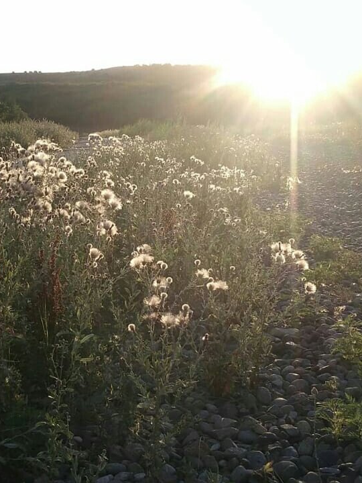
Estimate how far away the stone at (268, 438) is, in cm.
287.1
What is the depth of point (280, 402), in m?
3.199
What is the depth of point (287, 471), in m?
2.580
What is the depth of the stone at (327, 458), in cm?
266.7
